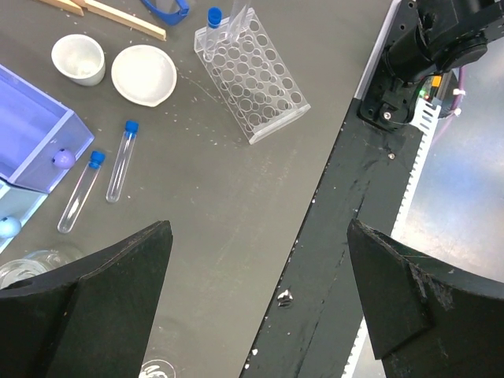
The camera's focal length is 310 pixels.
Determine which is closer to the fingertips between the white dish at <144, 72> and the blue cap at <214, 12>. The blue cap is the closer one.
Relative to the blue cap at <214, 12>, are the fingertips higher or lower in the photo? The fingertips are lower in the photo.
